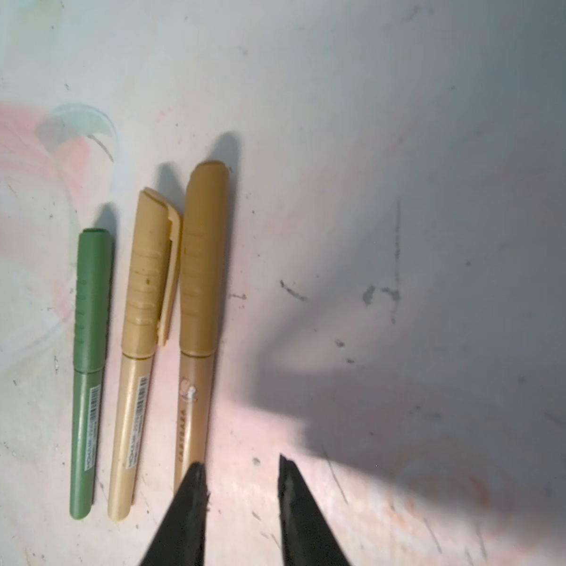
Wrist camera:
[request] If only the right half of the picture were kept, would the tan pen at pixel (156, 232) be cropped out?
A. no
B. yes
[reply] B
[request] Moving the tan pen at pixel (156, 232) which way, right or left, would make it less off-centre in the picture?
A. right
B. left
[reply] A
